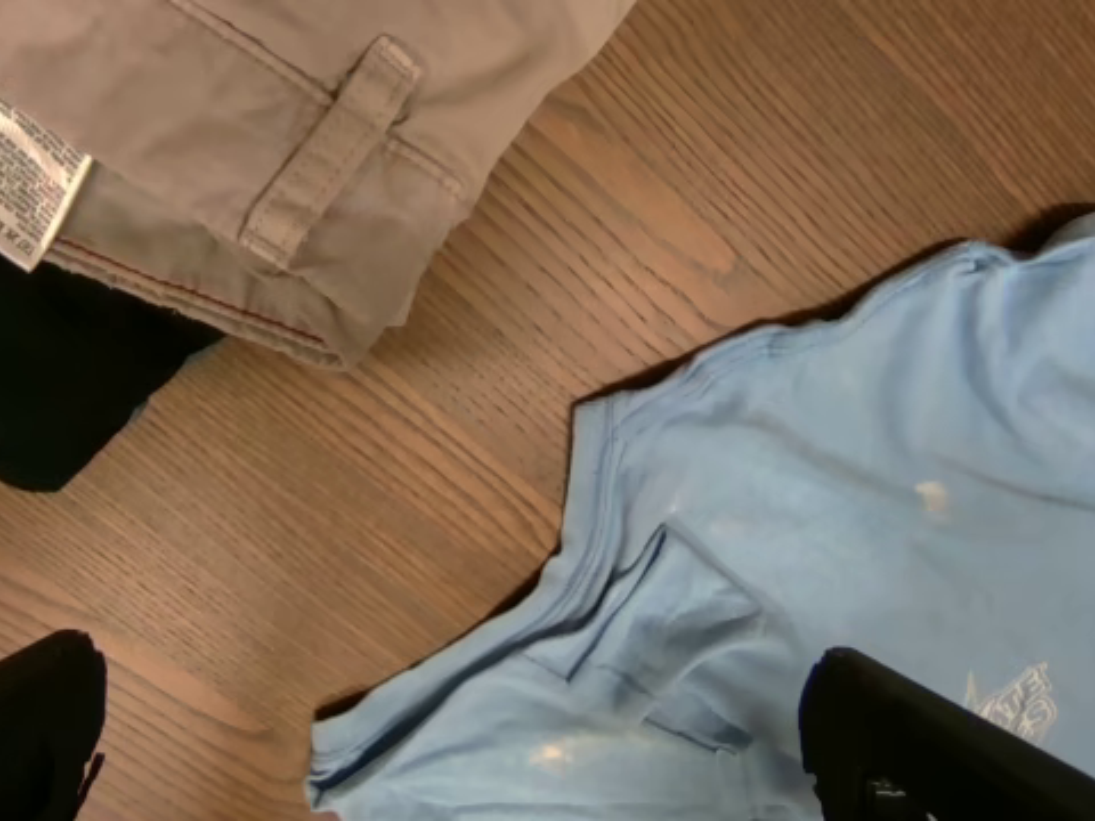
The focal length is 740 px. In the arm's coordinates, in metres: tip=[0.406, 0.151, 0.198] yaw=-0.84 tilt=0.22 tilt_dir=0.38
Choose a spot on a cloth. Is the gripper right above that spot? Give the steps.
Cloth: pixel (890, 489)
Where the gripper would land: (419, 369)
Gap right in the picture ~ 0.201 m
Gap up in the picture ~ -0.053 m
Picture right, in the arm's axes = (cos(yaw), sin(yaw)) = (cos(-0.84), sin(-0.84)) = (0.667, -0.745)
Picture up, in the arm's axes = (-sin(yaw), cos(yaw)) = (0.745, 0.667)
Move = gap right * picture right + gap up * picture up = 0.201 * (0.667, -0.745) + (-0.053) * (0.745, 0.667) = (0.095, -0.185) m
New position = tip + move = (0.406, 0.151) + (0.095, -0.185) = (0.501, -0.034) m
Distance to move = sqrt(0.095**2 + (-0.185)**2) = 0.208 m
Lined up (within 0.02 m)? 0.208 >= 0.02, so no
